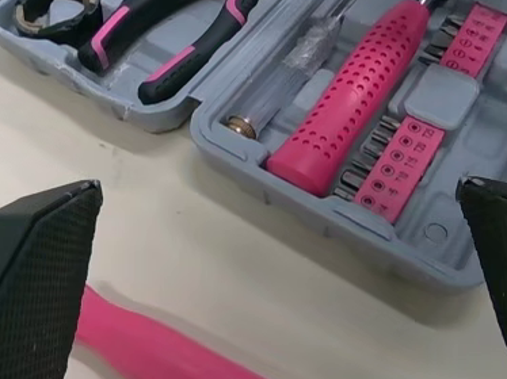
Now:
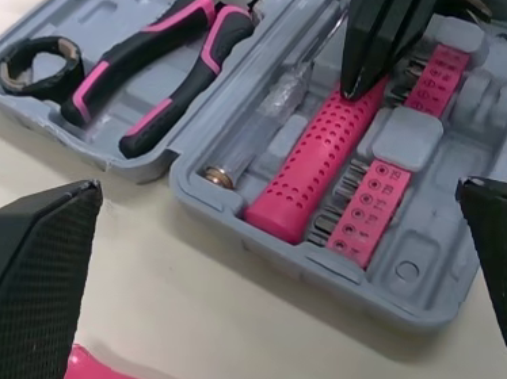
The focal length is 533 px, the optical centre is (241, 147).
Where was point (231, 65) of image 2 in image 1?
[257, 16]
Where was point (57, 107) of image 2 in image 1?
[74, 51]
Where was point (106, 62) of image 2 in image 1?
[126, 8]
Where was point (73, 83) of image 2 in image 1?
[92, 27]
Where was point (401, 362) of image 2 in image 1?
[427, 324]
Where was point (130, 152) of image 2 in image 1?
[150, 98]
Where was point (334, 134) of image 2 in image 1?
[362, 88]
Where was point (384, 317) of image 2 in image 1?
[412, 275]
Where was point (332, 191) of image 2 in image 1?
[360, 147]
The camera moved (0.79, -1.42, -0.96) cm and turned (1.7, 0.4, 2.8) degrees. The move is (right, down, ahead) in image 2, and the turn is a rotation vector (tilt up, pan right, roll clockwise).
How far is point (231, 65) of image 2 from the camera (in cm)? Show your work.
Same point in image 1: (257, 16)
Lens distortion: small
Without the rotation = (257, 16) rotated by (-1.7, -0.4, -2.8) degrees = (247, 32)
Parallax in y = 32 - 65 = -33 px
Pixels from centre = 32 - 147 = -115 px
Depth = (focal length * move down - pixels from centre * move ahead) / parallax = (533 * (-1.42) - (-115) * (-0.96)) / (-33) = (-756.86 - 110.4) / (-33) = -867.26 / (-33) = 26.3 cm
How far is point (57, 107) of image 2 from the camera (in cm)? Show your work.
Same point in image 1: (74, 51)
Lens distortion: small
Without the rotation = (74, 51) rotated by (-1.7, -0.4, -2.8) degrees = (67, 75)
Parallax in y = 75 - 107 = -32 px
Pixels from centre = 75 - 147 = -72 px
Depth = (focal length * move down - pixels from centre * move ahead) / parallax = (533 * (-1.42) - (-72) * (-0.96)) / (-32) = (-756.86 - 69.12) / (-32) = -825.98 / (-32) = 25.8 cm
